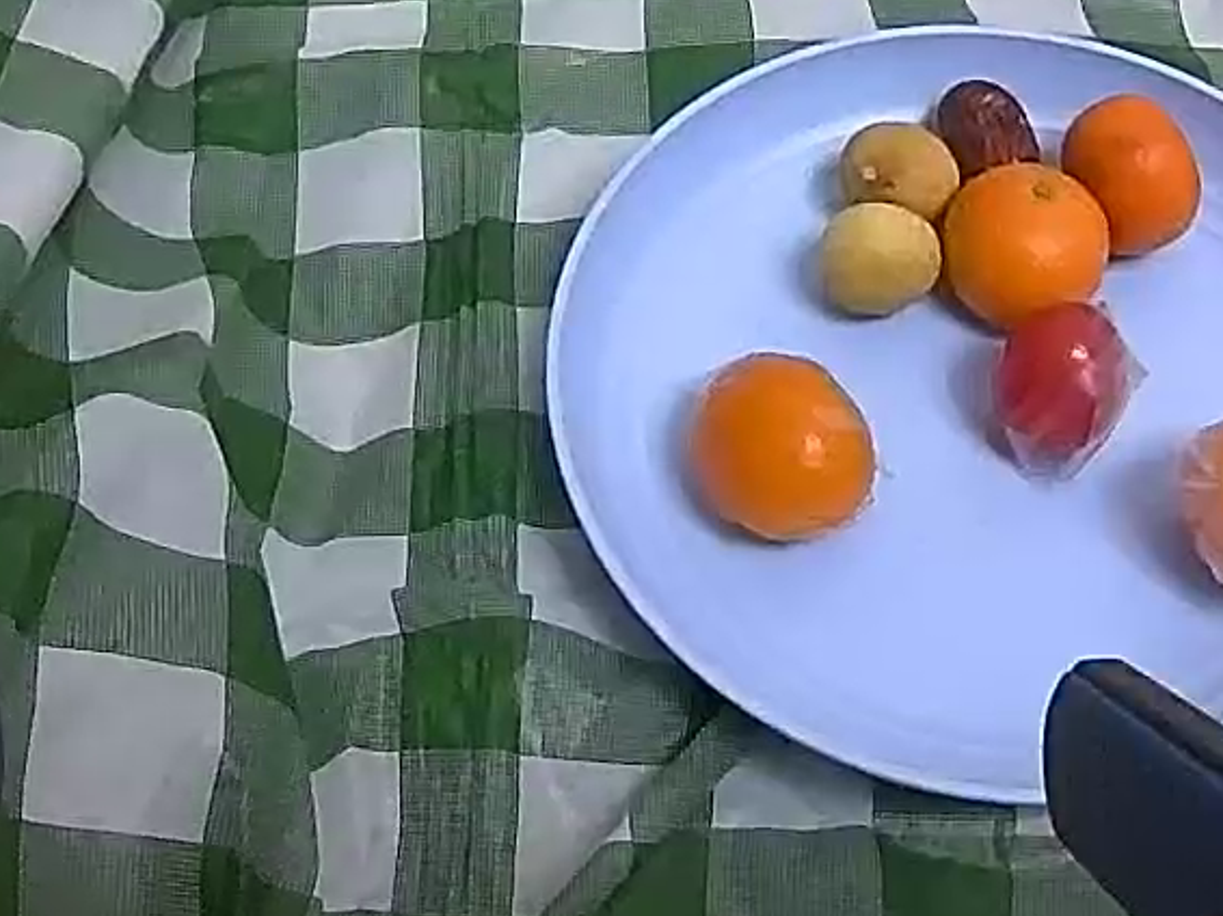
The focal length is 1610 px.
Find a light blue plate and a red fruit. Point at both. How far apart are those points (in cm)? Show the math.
Light blue plate: at (910, 638), depth ≈ 31.2 cm
Red fruit: at (1068, 374), depth ≈ 31.9 cm
Gap across the image ≈ 6.3 cm
Depth gap = 31.9 − 31.2 = 0.7 cm
Distance = √(gap across the image² + depth gap²) = √(6.3² + 0.7²) = 6.3 cm
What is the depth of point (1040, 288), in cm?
34.3
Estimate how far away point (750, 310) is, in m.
0.363
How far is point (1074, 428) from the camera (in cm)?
32.0
